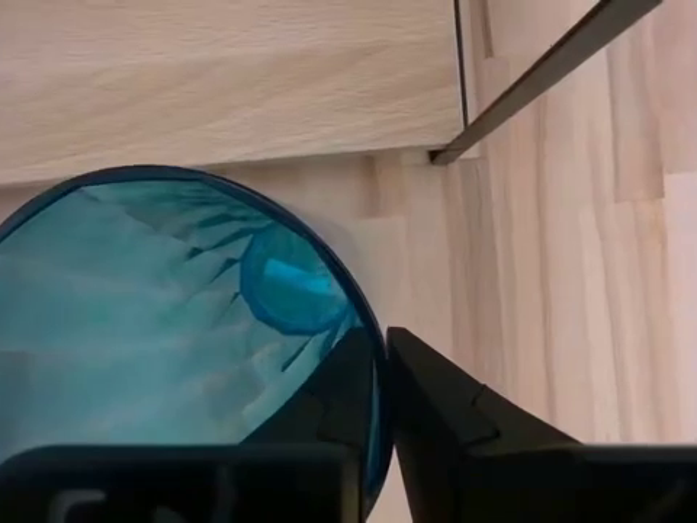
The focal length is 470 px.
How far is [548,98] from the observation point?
0.831 feet

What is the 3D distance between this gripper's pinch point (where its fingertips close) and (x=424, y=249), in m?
0.151

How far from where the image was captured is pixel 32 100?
0.681 feet

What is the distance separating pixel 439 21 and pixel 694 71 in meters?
0.151

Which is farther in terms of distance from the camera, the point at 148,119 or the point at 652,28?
the point at 652,28

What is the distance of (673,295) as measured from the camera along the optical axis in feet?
0.843

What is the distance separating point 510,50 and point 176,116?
17.5 cm

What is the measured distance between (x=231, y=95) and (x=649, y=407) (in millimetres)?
270

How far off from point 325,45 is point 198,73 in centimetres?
5.8

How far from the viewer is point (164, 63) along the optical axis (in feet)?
0.683

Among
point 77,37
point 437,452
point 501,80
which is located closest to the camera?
point 437,452

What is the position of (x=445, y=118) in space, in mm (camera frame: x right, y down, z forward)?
(42, -63, 209)

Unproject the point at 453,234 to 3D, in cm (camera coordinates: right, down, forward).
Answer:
(5.6, -1.4, 25.5)

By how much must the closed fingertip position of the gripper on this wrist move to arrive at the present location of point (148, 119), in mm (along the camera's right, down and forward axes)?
(-97, -83, 99)

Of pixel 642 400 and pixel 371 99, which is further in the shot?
pixel 642 400

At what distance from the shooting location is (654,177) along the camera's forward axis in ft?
0.837

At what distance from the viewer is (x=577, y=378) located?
257mm

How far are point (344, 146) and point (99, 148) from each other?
0.360 feet

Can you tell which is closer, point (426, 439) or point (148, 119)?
point (426, 439)

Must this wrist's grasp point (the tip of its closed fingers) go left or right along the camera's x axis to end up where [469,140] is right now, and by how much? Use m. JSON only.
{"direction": "right", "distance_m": 0.043}

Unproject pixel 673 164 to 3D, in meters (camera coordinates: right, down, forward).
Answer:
(0.174, -0.052, 0.255)

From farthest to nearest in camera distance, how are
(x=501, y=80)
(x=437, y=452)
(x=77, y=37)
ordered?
(x=501, y=80) > (x=77, y=37) > (x=437, y=452)

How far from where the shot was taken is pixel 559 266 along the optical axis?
25.6 cm

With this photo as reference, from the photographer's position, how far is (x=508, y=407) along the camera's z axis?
0.069m

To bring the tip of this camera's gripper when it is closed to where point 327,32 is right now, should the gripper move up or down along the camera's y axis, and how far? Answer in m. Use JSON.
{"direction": "up", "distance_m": 0.120}

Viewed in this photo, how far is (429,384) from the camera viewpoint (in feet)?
0.256
